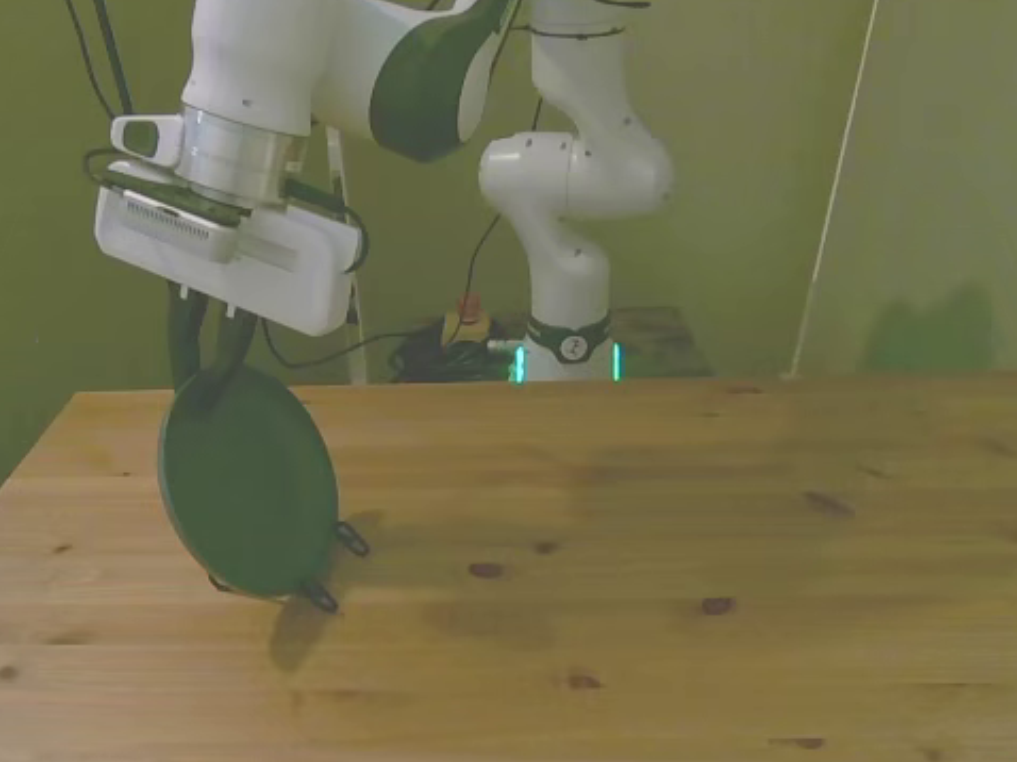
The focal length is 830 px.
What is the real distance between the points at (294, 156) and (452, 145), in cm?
11.5
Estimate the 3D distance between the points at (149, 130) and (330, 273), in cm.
15.3
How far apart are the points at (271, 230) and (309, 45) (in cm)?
11.9
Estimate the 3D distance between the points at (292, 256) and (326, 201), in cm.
4.4
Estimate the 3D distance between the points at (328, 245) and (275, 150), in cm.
6.9
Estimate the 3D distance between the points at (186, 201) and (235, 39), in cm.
11.9
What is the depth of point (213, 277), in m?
0.590
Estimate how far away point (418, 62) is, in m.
0.550
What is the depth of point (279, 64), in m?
0.518
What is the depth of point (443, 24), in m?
0.558
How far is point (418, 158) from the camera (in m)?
0.601
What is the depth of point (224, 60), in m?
0.514
